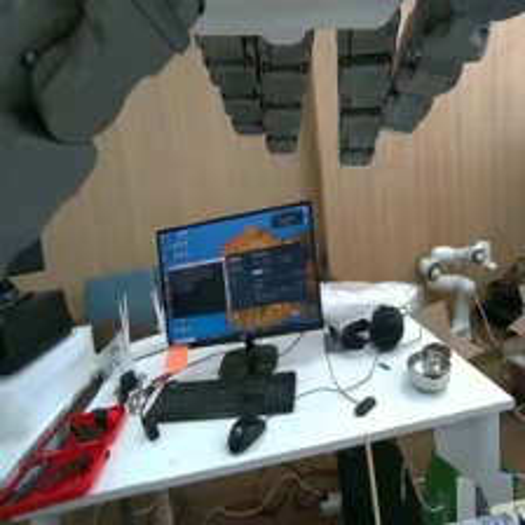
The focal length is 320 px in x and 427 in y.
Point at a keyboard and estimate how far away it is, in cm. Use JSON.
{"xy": [258, 394], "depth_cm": 93.7}
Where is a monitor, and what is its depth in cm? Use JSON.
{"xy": [247, 277], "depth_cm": 109.1}
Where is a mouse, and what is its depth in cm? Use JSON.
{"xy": [244, 430], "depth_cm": 78.5}
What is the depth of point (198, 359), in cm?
123.5
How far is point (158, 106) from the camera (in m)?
2.635
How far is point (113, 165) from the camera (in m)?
2.657
